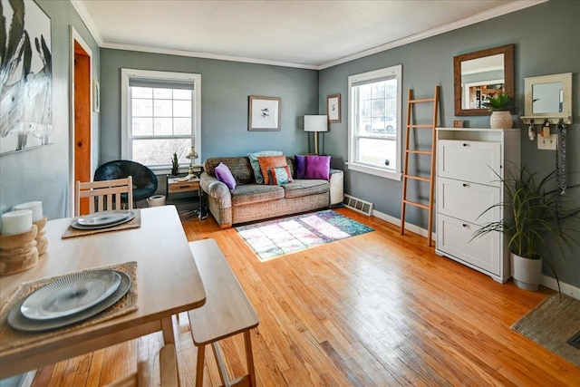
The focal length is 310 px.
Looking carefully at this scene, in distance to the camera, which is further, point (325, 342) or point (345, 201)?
point (345, 201)

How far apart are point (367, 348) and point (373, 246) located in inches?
68.4

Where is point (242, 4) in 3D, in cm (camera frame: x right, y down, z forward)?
(-43, -170, 280)

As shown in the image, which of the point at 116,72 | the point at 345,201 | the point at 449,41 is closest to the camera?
the point at 449,41

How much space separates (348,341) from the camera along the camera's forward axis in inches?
77.5

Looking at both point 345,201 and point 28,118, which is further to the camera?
point 345,201

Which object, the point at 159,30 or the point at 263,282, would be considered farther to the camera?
the point at 159,30

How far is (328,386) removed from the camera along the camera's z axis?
1.62 metres

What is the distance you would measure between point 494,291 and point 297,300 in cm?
163

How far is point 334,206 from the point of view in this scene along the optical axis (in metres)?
5.13

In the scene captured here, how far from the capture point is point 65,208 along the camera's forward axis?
8.29 feet

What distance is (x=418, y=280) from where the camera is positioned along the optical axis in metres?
2.75

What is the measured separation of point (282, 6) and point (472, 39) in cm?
194

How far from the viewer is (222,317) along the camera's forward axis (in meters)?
1.39

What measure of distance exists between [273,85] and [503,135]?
3.67m

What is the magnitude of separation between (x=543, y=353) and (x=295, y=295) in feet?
5.29

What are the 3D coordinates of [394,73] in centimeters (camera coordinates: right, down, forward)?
(137, -156, 405)

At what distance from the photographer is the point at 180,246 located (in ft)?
4.52

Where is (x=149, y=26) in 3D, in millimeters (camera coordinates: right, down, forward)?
(-1569, -1856, 3453)

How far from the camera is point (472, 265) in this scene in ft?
9.63

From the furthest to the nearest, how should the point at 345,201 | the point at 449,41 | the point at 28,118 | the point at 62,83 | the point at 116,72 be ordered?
1. the point at 345,201
2. the point at 116,72
3. the point at 449,41
4. the point at 62,83
5. the point at 28,118

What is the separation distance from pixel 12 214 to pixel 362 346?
188cm

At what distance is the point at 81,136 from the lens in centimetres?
342
